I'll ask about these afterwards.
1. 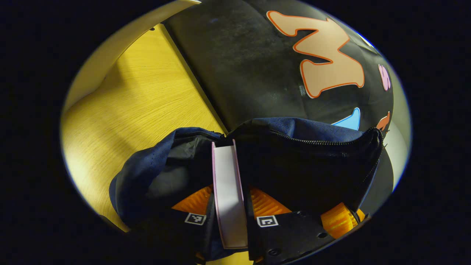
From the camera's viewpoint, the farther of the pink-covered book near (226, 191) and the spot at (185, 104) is the spot at (185, 104).
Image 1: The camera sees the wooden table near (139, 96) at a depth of 16 centimetres.
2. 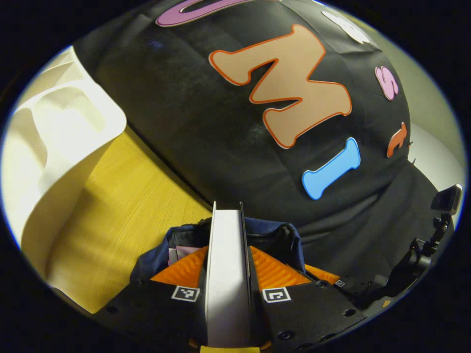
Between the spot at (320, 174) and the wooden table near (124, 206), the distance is 60 centimetres.
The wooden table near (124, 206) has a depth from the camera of 26 centimetres.
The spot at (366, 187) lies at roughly 58 centimetres from the camera.
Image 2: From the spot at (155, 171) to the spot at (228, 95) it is 30 centimetres.
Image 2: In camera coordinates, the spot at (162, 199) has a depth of 38 centimetres.
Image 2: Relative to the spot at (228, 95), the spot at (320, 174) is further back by 19 centimetres.
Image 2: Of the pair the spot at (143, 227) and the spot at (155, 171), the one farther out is the spot at (155, 171).
